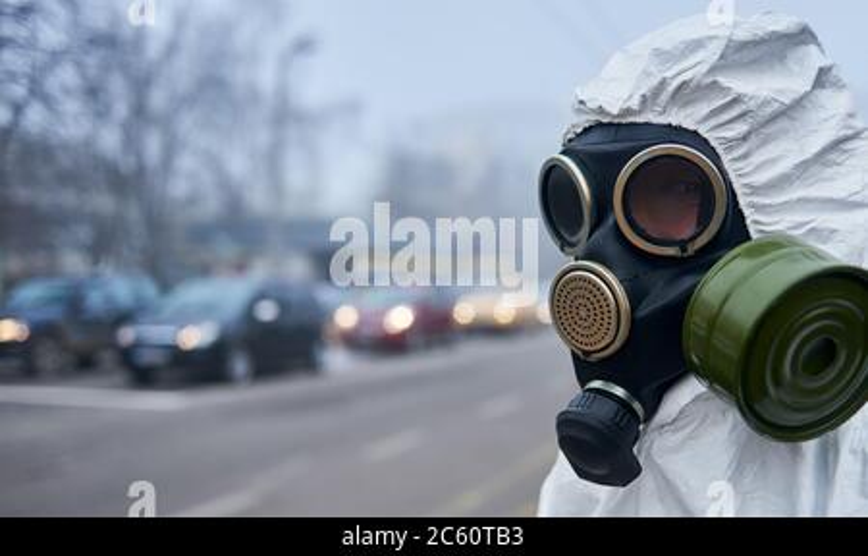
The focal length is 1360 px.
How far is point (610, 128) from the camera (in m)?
0.992
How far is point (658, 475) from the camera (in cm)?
101.9
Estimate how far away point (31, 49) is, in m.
1.210
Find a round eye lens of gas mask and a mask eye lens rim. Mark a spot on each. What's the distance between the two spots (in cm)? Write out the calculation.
Round eye lens of gas mask: pixel (670, 201), depth ≈ 97.7 cm
Mask eye lens rim: pixel (672, 246), depth ≈ 96.8 cm
Difference in the image plane ≈ 3.2 cm
Depth difference = 97.7 - 96.8 = 0.9 cm
Distance = √(difference in the image plane² + depth difference²) = √(3.2² + 0.9²) = 3.3 cm
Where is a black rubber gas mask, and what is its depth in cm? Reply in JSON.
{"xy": [629, 275], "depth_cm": 97.8}
